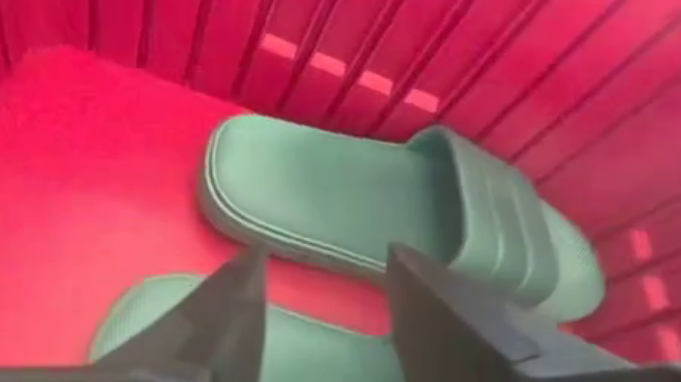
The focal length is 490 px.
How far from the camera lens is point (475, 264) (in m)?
0.263

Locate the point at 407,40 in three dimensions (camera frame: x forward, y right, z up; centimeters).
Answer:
(27.0, 3.6, 8.2)

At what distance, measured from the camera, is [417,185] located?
30.3 centimetres

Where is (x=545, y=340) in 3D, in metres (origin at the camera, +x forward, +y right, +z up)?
(0.068, 0.026, -0.019)

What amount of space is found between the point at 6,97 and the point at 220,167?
0.422 ft

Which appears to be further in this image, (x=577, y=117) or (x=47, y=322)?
(x=577, y=117)

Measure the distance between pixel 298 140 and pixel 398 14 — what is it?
3.63 inches

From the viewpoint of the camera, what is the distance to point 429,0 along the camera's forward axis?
25.1cm

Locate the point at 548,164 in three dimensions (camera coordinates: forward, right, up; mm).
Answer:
(327, 131, 17)

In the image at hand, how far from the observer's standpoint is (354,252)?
0.273 metres

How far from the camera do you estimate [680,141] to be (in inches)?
11.31

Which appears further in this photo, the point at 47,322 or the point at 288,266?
the point at 288,266

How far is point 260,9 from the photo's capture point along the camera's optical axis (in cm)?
26.4

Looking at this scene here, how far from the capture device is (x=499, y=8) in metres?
0.250

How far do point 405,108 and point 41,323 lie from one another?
0.227m

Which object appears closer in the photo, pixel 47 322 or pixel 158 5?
pixel 47 322

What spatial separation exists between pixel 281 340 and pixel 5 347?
12.2cm

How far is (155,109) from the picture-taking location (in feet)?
0.979

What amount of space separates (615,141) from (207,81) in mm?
250

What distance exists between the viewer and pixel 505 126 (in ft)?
1.011

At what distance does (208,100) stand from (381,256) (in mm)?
152
